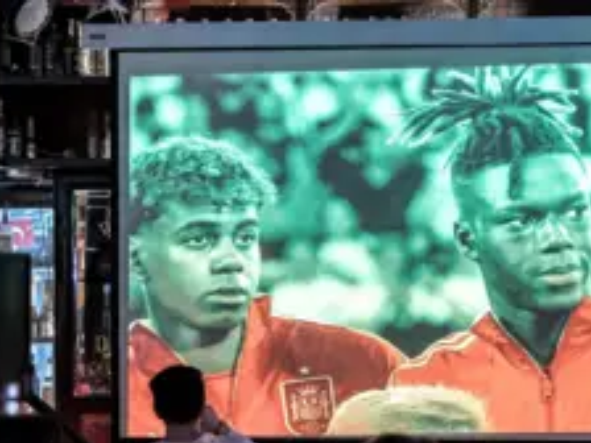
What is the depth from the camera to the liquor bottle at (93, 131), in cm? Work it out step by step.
Edge pixels: (92, 110), (93, 159)
Real size across the line of sight: about 26.0 cm
Size in pixels = sqrt((93 - 92)^2 + (159 - 110)^2) = 49 px
Focal length: about 1800 px
Distance = focal length * real size / size in pixels = 1800 * 26.0 / 49 = 955.1 cm
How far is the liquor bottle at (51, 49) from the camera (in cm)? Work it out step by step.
Edge pixels: (52, 23), (53, 75)
Real size across the line of sight: about 28.1 cm
Size in pixels = sqrt((53 - 52)^2 + (75 - 23)^2) = 52 px
Distance = focal length * real size / size in pixels = 1800 * 28.1 / 52 = 972.7 cm
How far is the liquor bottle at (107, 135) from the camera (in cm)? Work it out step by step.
Edge pixels: (107, 111), (106, 159)
Real size across the line of sight: about 26.0 cm
Size in pixels = sqrt((107 - 106)^2 + (159 - 111)^2) = 48 px
Distance = focal length * real size / size in pixels = 1800 * 26.0 / 48 = 975.0 cm
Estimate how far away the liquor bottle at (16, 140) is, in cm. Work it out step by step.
Edge pixels: (15, 117), (16, 158)
Real size across the line of sight: about 22.0 cm
Size in pixels = sqrt((16 - 15)^2 + (158 - 117)^2) = 41 px
Distance = focal length * real size / size in pixels = 1800 * 22.0 / 41 = 965.9 cm
